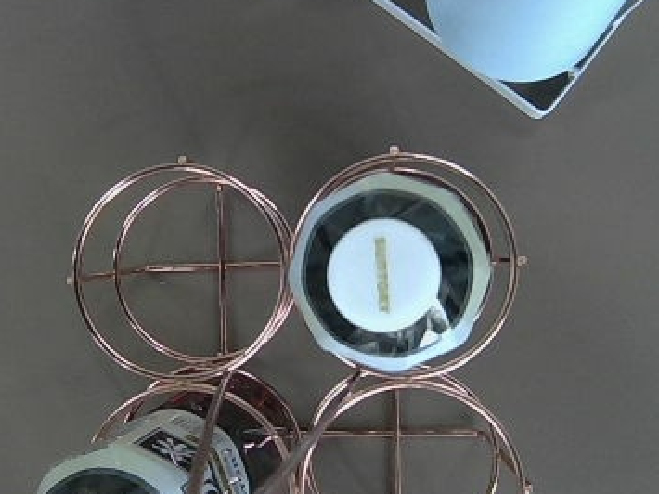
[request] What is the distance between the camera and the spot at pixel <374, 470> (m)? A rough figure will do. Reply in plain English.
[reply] Roughly 0.45 meters.
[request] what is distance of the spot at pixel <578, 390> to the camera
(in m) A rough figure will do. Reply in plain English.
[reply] Roughly 0.45 meters.
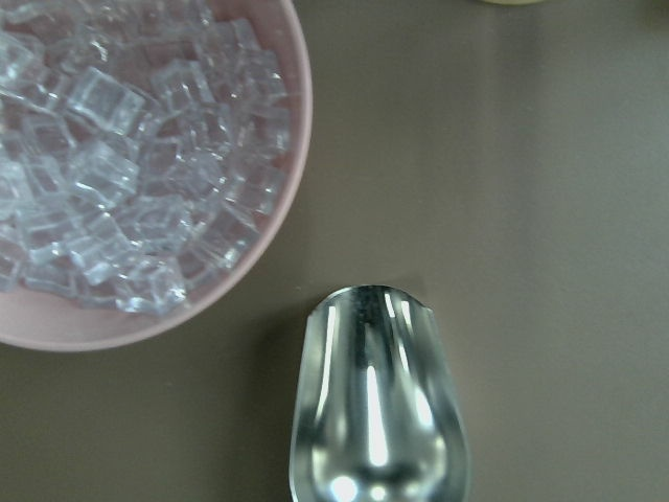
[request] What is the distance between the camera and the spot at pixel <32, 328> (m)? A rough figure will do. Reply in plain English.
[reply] Roughly 0.21 meters.
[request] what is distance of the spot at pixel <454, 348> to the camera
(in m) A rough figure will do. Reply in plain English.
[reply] Roughly 0.30 meters.
